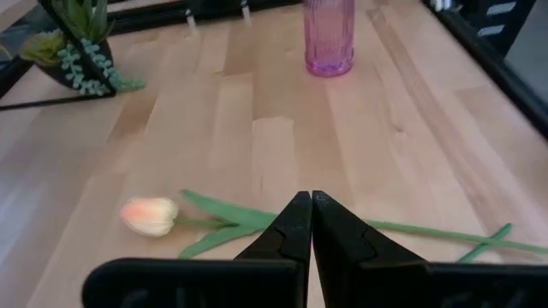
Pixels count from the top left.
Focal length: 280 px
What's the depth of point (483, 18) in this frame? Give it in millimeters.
543 mm
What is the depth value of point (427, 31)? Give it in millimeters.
407 mm
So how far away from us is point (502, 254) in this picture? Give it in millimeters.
203 mm
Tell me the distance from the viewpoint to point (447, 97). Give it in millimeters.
314 mm
